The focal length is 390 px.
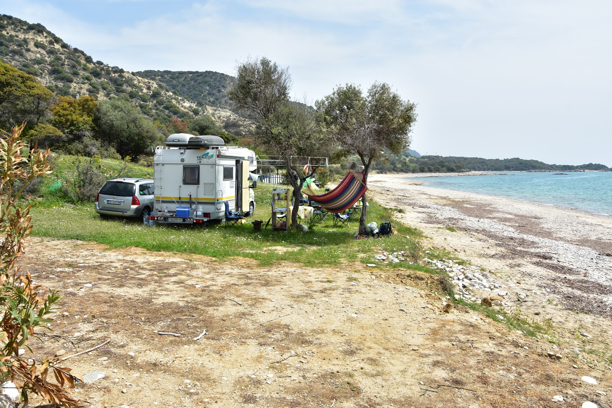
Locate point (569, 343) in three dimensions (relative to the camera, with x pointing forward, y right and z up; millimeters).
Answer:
(6027, 4069, -2151)

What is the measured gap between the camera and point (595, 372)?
4801 millimetres

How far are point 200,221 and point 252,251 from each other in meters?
2.88

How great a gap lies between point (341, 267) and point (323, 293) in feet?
7.03

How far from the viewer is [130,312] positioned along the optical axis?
5.34 meters

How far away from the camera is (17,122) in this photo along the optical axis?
26.5 metres

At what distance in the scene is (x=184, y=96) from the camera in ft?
257

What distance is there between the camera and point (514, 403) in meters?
3.84

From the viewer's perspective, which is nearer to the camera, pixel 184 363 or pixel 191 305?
pixel 184 363

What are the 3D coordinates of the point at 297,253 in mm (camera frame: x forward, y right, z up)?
(9844, -227, -1245)

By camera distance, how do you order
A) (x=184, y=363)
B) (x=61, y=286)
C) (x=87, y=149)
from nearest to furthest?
1. (x=184, y=363)
2. (x=61, y=286)
3. (x=87, y=149)

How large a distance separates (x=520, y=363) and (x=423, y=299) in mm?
2365

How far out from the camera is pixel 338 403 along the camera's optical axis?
12.0ft

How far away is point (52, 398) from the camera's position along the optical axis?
263 cm

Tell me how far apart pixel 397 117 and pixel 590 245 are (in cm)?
1047

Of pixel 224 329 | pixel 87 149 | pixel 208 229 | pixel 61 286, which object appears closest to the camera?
pixel 224 329

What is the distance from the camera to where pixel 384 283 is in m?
7.83

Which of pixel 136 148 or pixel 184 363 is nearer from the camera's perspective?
pixel 184 363

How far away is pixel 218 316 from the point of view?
217 inches

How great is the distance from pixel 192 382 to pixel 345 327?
2.34 meters

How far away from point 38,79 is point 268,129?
148ft

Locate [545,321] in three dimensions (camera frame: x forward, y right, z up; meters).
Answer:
(7.05, 4.33, -2.11)

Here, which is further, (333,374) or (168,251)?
(168,251)
